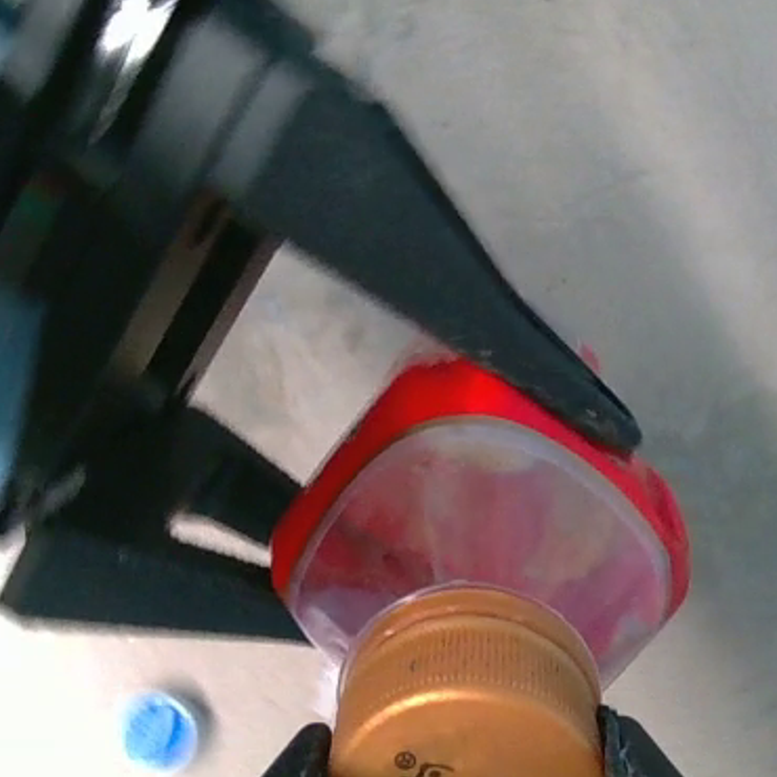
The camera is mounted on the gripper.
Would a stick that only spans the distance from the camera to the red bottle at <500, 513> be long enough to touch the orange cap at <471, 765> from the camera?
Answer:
yes
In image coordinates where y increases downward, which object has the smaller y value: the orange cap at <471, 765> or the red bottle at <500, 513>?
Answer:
the red bottle
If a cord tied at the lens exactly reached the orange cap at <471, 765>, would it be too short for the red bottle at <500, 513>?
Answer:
yes
